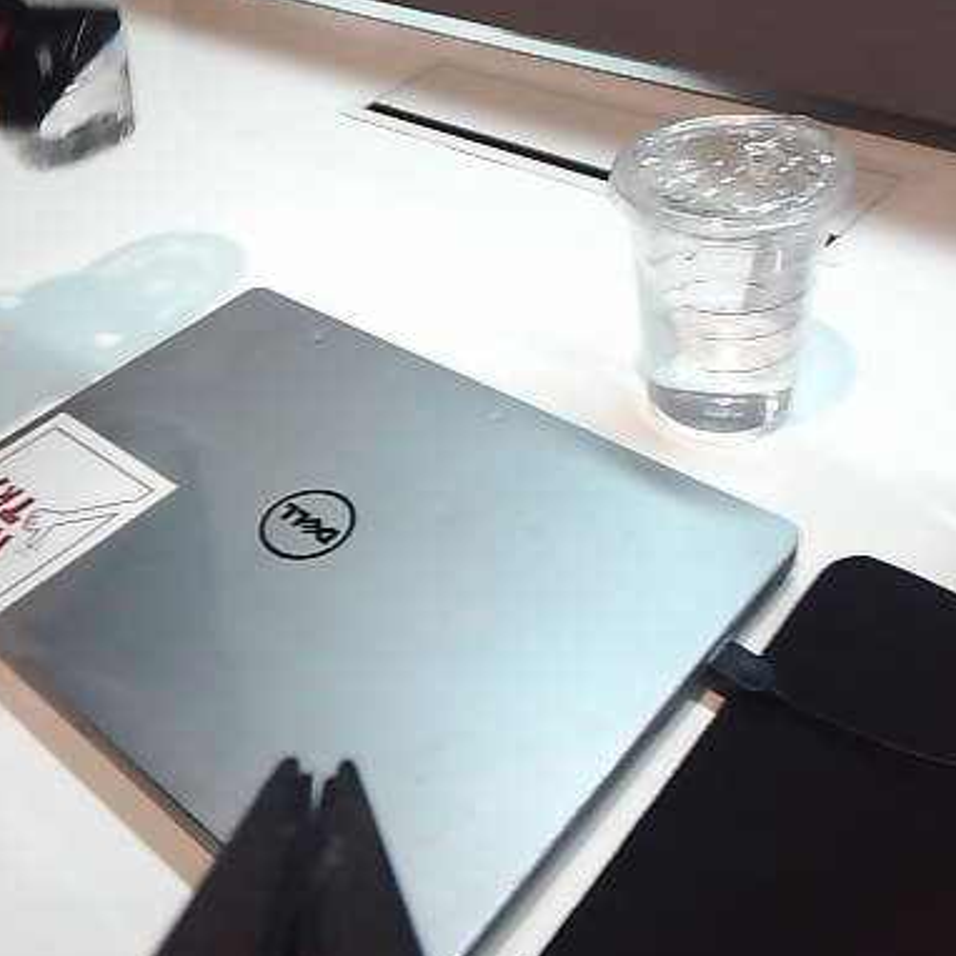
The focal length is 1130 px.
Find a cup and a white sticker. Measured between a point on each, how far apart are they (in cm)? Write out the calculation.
Cup: at (729, 196), depth: about 45.0 cm
White sticker: at (56, 494), depth: about 50.6 cm
Offset across the image: about 31.0 cm
Depth offset = 50.6 - 45.0 = 5.6 cm
Total distance = sqrt(offset across the image^2 + depth offset^2) = sqrt(31.0^2 + 5.6^2) = 31.5 cm
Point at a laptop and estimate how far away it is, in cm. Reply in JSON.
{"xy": [284, 539], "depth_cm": 46.8}
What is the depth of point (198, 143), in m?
0.84
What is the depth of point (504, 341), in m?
0.60
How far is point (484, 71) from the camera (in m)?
0.89
